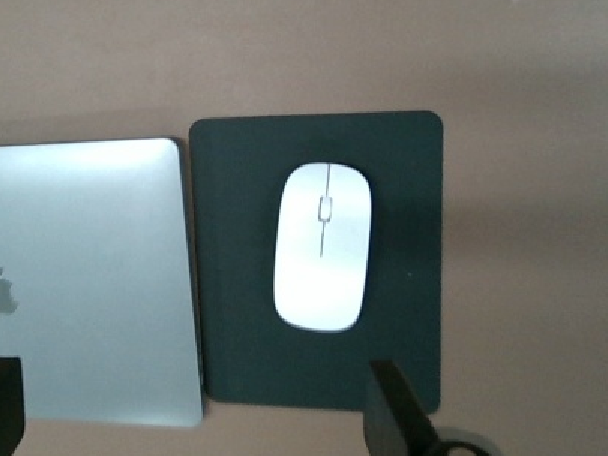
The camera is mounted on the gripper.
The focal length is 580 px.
1. gripper has to go right for the mouse at (323,231)? True or false?
true
2. The mouse at (323,231) is how far from the camera, in mm? Roughly is fine. Write numbers in words.
three hundred seventy-two millimetres
